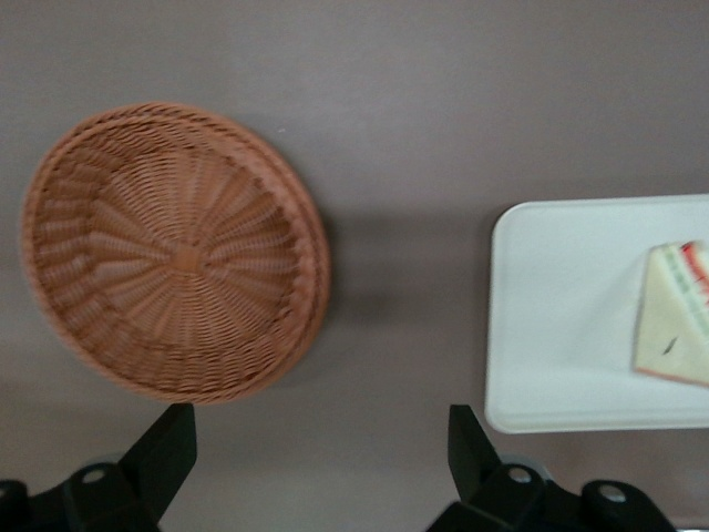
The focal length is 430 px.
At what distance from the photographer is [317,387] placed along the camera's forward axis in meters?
0.496

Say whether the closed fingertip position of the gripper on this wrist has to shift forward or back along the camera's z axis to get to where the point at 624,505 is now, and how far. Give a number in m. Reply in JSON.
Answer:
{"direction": "back", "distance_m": 0.073}

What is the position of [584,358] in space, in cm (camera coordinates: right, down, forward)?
(25.2, 9.6, 47.5)

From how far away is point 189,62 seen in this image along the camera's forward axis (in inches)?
15.83

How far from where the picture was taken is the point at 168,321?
466mm

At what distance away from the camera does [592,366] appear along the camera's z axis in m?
0.477

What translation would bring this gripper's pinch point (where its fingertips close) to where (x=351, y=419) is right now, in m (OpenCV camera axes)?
(0.005, 0.122, 0.343)

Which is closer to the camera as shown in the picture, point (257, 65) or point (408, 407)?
point (257, 65)

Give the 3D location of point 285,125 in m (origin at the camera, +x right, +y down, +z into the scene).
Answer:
(-0.070, -0.142, 0.416)

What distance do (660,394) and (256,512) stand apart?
50.8 cm

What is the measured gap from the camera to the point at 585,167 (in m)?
0.420

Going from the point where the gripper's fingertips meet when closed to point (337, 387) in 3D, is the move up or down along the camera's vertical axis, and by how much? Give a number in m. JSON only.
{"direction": "down", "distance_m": 0.081}

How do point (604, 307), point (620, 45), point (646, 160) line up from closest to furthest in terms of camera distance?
point (620, 45), point (646, 160), point (604, 307)

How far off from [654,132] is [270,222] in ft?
1.251

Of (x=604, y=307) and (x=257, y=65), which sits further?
(x=604, y=307)

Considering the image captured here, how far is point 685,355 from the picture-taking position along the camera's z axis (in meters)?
0.464

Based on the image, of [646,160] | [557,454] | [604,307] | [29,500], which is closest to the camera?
[29,500]

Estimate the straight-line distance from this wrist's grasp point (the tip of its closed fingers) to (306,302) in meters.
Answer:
0.253

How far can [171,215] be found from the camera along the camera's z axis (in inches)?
17.07

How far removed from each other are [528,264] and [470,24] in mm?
237

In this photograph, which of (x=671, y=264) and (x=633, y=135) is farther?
(x=671, y=264)

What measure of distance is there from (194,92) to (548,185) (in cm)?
35.8

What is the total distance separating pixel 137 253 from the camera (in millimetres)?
447

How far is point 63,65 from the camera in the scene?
40.6 centimetres

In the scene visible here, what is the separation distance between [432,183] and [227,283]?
235 mm

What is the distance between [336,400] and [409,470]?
0.131 m

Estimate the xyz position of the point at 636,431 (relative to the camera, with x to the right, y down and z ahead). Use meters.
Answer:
(0.328, 0.188, 0.502)
